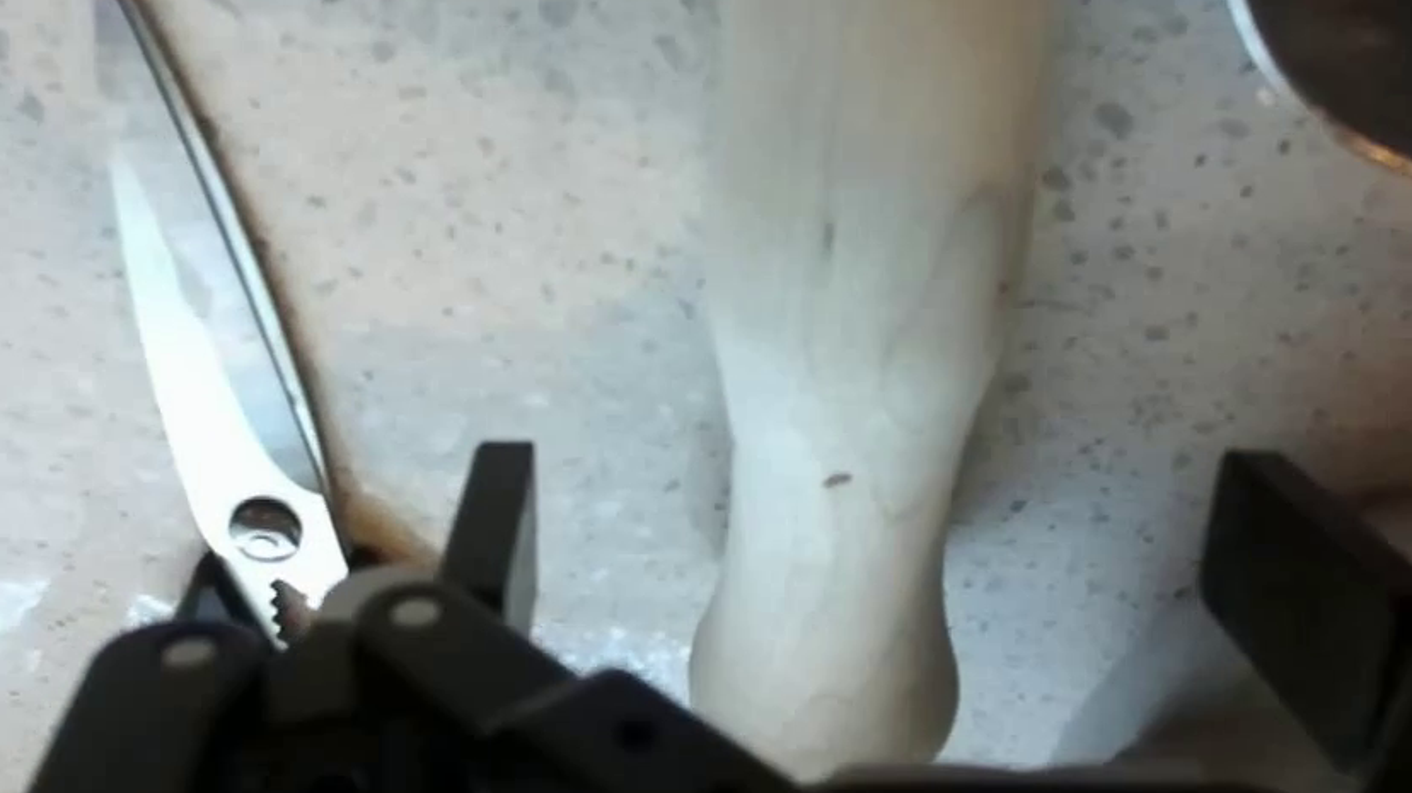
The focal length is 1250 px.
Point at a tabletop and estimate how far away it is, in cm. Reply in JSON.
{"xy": [488, 135], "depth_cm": 16.7}
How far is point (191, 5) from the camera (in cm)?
15.6
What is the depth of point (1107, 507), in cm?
21.3
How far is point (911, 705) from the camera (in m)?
0.184
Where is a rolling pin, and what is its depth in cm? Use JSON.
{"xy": [897, 101], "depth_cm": 12.2}
